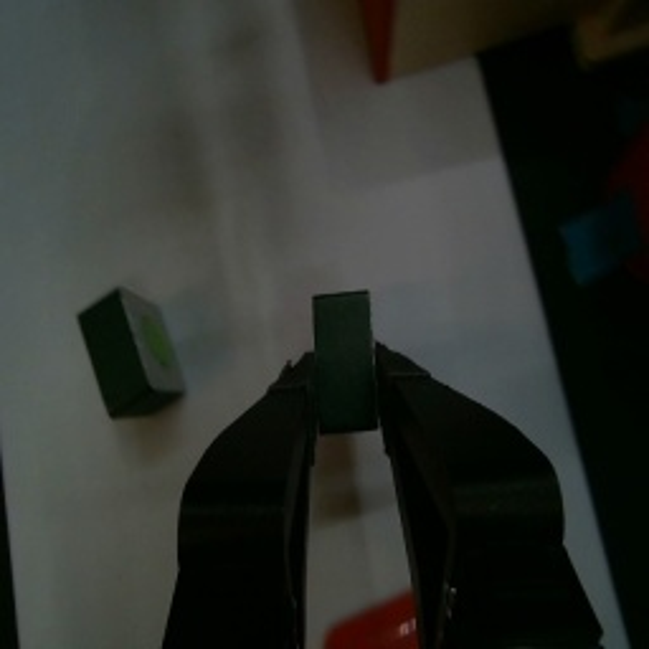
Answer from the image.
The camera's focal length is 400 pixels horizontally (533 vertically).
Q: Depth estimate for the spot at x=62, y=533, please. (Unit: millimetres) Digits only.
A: 187
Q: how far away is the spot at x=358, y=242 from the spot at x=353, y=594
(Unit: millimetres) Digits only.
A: 125
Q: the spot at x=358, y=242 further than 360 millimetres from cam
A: no
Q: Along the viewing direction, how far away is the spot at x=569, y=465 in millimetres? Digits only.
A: 185
